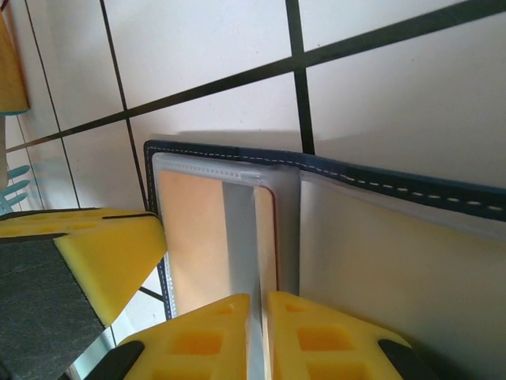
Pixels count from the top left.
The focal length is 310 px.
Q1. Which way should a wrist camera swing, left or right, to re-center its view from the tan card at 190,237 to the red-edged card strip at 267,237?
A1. right

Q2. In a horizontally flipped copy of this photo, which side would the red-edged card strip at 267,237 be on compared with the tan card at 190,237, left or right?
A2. left

